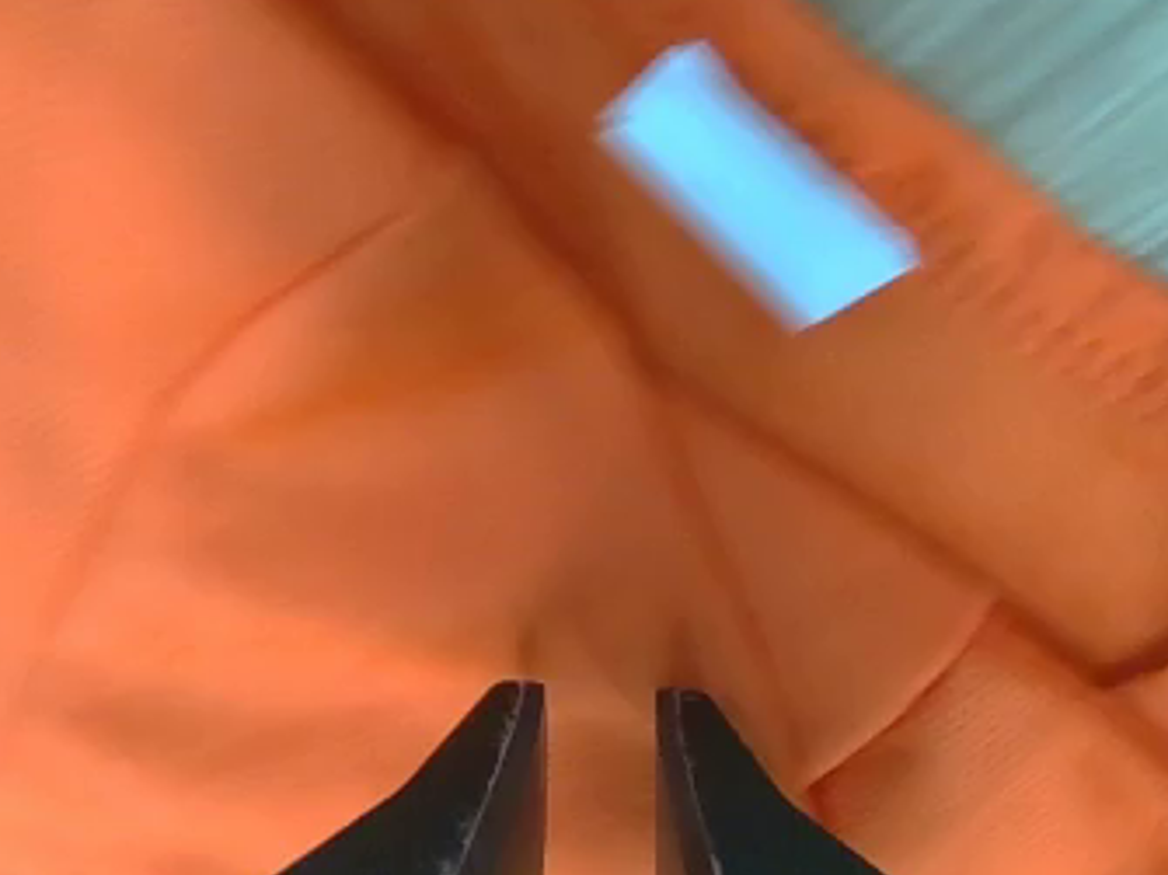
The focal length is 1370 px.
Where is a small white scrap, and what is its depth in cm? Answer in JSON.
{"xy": [702, 144], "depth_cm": 11.9}
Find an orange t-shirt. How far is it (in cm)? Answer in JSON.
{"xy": [106, 350], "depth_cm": 15.6}
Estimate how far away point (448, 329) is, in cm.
14.5
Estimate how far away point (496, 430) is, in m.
0.149
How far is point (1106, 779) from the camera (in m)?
0.135
